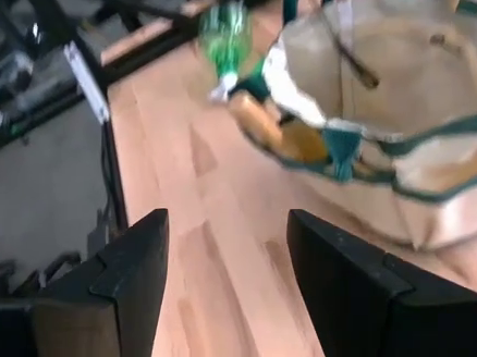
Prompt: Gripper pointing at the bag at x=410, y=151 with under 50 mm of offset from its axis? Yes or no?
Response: No

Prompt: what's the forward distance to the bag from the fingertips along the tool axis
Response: About 102 mm

